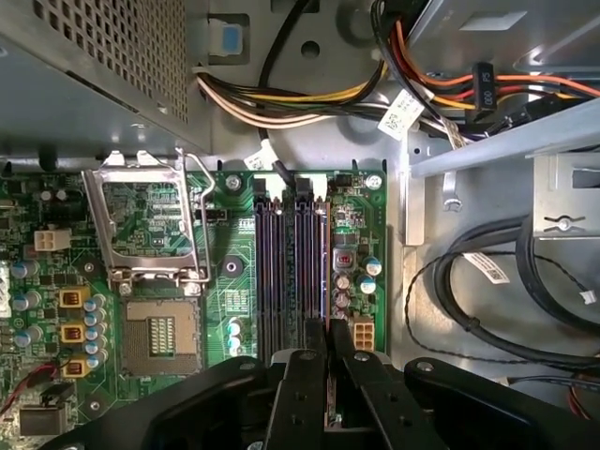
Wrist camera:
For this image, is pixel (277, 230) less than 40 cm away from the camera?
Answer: yes
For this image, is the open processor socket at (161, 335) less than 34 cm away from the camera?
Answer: yes
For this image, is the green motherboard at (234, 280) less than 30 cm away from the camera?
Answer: yes
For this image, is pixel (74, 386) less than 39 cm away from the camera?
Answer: yes
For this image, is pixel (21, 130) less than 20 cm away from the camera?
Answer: yes
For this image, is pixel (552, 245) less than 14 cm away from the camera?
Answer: no
